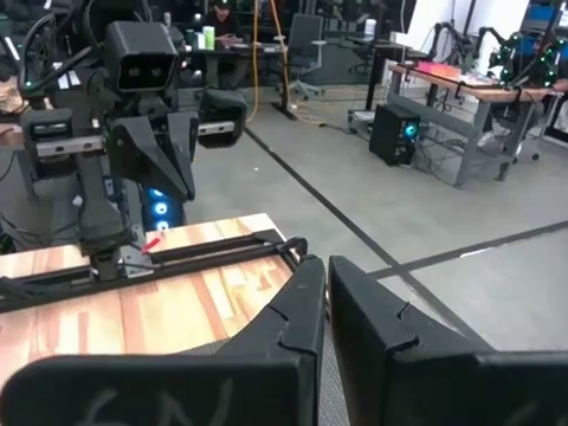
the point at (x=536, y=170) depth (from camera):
3.94 metres
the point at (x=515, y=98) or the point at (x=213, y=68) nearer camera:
the point at (x=515, y=98)
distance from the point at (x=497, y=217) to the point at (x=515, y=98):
1.04 metres
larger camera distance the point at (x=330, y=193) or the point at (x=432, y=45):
the point at (x=432, y=45)
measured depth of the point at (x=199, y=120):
0.36 metres
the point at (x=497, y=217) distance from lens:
3.01 metres
